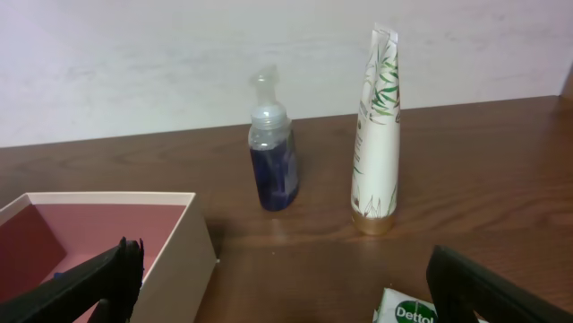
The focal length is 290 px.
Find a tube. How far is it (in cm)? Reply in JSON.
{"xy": [376, 135], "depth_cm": 26.1}
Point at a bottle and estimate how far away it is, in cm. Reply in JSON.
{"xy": [273, 152], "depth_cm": 33.1}
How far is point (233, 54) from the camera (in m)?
0.53
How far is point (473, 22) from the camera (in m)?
0.50
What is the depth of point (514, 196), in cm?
34.8
